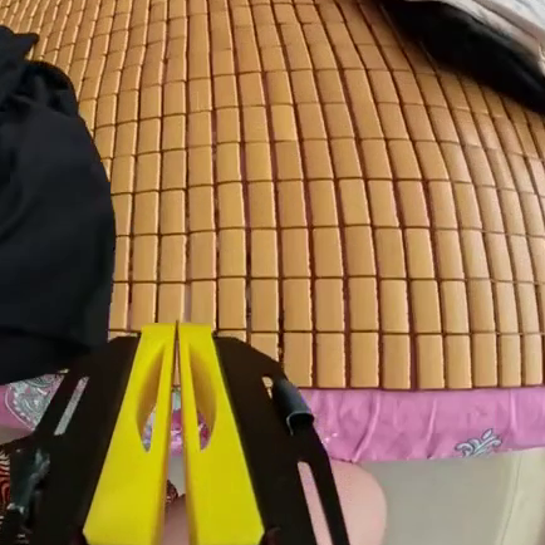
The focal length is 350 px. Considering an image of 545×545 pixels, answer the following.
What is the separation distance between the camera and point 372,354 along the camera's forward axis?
0.241 metres

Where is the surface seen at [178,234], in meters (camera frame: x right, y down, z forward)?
(-0.071, -0.031, 0.267)

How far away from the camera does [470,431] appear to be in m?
0.240

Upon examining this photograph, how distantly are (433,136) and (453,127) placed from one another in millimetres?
26

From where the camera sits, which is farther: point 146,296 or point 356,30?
point 356,30

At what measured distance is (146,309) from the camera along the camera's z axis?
0.822 ft

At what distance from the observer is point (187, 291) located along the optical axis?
0.839 feet

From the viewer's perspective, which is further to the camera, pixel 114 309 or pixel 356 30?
pixel 356 30

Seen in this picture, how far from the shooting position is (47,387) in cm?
23.8

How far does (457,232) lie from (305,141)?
0.138 m

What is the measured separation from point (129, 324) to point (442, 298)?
23.4 centimetres

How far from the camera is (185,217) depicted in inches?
10.61

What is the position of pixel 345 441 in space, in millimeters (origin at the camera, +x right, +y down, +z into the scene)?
(59, 120, 242)

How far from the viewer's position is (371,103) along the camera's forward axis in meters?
0.293

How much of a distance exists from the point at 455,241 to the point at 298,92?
17.6cm

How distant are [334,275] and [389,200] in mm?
75

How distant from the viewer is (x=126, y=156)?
0.283m

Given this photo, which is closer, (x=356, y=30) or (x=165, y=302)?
(x=165, y=302)

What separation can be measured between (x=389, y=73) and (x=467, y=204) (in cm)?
13.7

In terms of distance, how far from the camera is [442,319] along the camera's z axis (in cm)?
24.8

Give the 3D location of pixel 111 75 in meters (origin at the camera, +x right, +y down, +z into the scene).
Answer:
(-0.151, -0.209, 0.309)
